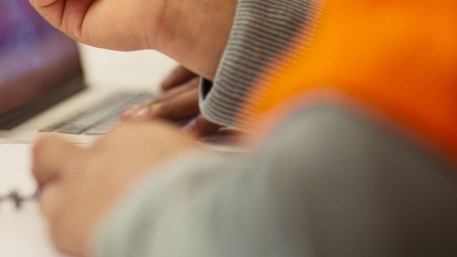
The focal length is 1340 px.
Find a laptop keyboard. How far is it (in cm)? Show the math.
Position in the image: (100, 114)
Edge pixels: (41, 131), (152, 93)
Apparent span = √((152 - 41)² + (131 - 93)²) = 117 px
Actual span ≈ 7.6 cm
Distance = focal length × actual span / apparent span = 1340 × 7.6 / 117 = 87.0 cm
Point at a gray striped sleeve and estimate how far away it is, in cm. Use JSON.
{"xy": [258, 43], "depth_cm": 75.2}
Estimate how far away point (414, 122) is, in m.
0.523
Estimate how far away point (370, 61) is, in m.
0.528
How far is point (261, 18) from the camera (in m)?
0.755
